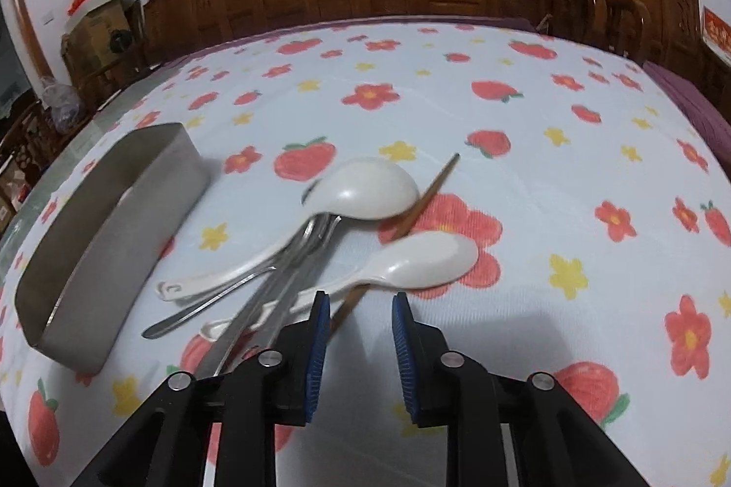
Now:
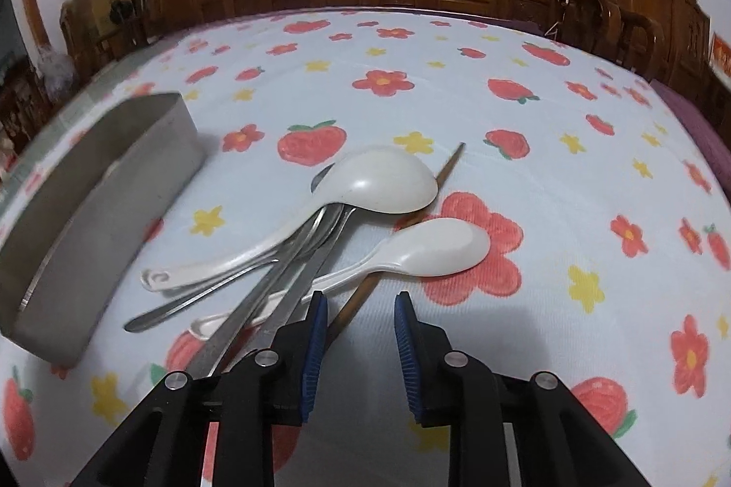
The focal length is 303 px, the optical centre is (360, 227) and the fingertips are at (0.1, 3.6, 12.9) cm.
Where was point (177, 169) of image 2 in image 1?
[184, 192]
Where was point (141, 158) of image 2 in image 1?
[151, 183]
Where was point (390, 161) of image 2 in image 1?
[373, 170]
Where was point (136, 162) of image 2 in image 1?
[147, 187]
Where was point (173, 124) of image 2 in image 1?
[178, 151]
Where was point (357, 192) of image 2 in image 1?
[343, 201]
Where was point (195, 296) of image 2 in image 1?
[204, 303]
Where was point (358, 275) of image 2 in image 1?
[346, 286]
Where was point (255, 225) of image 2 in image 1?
[255, 237]
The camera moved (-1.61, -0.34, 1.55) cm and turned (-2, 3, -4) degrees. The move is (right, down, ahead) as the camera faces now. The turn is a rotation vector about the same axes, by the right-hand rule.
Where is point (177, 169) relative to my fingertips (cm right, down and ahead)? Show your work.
Match in image 1: (184, 192)
Lens distortion: too large to triangulate
Estimated depth: about 17.9 cm
Right of the camera: about -12.7 cm
Down from the camera: about -4.0 cm
From the fingertips = (right, down, depth) - fingertips = (-12.7, -4.0, 17.9) - (0.1, 3.6, 12.9) = (-12.8, -7.6, 5.0) cm
Would closing now pinch that exact spot? no
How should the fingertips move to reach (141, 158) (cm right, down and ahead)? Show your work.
Match in image 1: (151, 183)
Lens distortion: too large to triangulate
Estimated depth: about 14.5 cm
Right of the camera: about -13.4 cm
Down from the camera: about -4.2 cm
From the fingertips = (right, down, depth) - fingertips = (-13.4, -4.2, 14.5) - (0.1, 3.6, 12.9) = (-13.5, -7.8, 1.6) cm
Would closing now pinch that exact spot? no
